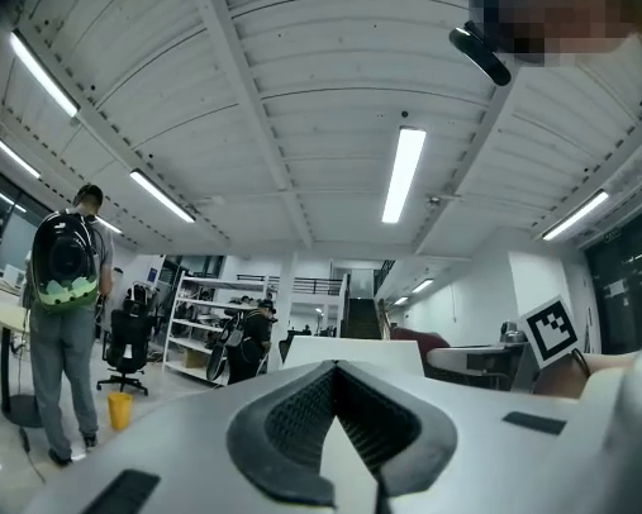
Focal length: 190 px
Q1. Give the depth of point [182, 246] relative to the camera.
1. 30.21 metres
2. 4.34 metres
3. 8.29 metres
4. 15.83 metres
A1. 2.

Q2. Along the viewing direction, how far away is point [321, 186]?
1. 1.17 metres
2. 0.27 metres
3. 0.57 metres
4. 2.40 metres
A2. 4.

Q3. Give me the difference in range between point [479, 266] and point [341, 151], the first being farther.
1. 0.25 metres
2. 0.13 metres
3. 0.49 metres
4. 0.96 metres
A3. 4.

